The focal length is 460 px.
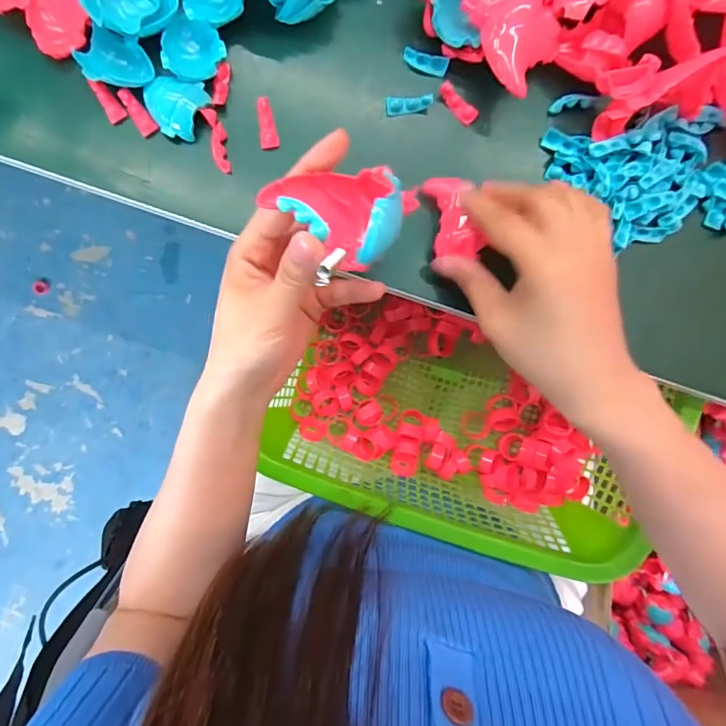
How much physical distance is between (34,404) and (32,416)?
1.13 inches

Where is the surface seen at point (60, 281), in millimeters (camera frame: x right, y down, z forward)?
(-690, -185, 978)

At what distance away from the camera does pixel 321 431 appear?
0.444 meters

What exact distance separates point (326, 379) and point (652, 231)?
28.1 cm

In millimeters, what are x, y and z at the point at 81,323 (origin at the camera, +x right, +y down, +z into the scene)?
(-665, -92, 1020)

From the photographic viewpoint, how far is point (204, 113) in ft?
0.925

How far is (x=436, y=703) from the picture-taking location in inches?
7.23

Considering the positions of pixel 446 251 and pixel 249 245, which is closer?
pixel 249 245

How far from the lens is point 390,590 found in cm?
22.5

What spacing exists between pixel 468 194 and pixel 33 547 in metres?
1.248

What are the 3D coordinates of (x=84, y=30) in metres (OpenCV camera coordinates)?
(-0.174, -0.208, 0.269)

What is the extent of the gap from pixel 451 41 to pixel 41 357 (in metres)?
1.107

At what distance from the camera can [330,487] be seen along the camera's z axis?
0.371m

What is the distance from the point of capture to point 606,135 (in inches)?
12.40

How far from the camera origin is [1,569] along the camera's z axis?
3.312 feet

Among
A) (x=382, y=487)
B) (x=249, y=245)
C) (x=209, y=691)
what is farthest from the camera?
(x=382, y=487)

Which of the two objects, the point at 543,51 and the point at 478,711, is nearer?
the point at 478,711

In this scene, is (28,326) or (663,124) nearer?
(663,124)

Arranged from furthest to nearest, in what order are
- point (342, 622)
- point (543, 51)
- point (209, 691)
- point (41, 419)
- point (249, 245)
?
point (41, 419), point (543, 51), point (249, 245), point (342, 622), point (209, 691)

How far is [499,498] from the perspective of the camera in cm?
44.3

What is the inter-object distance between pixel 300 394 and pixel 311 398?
1.9cm

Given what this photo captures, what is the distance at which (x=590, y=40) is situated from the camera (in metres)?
0.291
